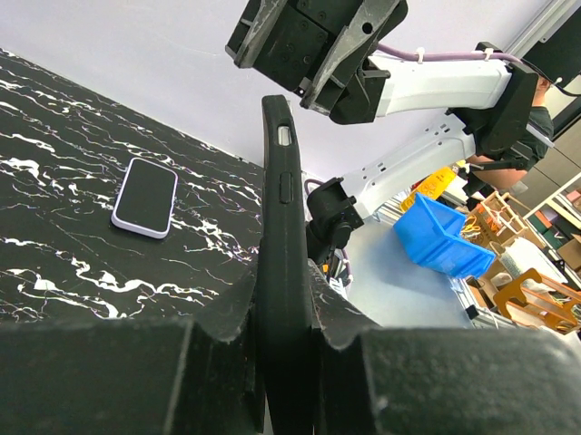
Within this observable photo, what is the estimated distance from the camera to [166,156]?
24.89 inches

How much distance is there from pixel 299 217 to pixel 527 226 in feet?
12.87

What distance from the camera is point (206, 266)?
50.2cm

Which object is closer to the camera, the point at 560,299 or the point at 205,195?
the point at 205,195

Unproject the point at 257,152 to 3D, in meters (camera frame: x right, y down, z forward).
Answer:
(-0.080, -0.159, 0.825)

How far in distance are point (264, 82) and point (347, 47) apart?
517 millimetres

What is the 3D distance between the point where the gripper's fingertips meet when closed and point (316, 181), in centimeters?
74.2

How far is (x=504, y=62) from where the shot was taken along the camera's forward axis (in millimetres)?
440

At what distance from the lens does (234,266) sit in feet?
1.75

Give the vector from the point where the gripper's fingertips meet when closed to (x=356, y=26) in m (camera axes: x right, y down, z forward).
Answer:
(0.046, -0.153, 0.093)

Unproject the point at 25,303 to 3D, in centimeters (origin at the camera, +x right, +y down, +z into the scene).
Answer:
(-26.0, 8.1, 34.2)

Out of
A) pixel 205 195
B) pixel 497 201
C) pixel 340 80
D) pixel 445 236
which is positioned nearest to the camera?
pixel 340 80

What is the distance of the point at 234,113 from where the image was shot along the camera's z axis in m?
0.76

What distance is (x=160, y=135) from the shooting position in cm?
66.8

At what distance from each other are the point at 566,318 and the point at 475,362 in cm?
289.9

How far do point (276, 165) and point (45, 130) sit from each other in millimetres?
547

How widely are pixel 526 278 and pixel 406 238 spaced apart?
1918mm

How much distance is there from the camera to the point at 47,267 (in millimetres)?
378

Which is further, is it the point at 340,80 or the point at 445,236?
the point at 445,236

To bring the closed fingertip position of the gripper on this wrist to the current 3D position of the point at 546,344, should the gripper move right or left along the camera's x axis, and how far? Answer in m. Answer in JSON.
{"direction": "right", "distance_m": 0.026}

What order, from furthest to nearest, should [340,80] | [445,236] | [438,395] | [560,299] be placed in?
1. [560,299]
2. [445,236]
3. [340,80]
4. [438,395]

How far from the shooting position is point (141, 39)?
657mm

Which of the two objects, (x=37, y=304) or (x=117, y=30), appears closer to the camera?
(x=37, y=304)

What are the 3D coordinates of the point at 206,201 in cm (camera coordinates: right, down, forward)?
(-14.6, -3.3, 60.6)

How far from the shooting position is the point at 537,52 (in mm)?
770

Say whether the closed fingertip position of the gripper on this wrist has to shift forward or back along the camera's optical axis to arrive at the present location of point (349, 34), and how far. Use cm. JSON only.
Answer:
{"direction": "forward", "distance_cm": 9.4}

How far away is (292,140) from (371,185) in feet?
1.33
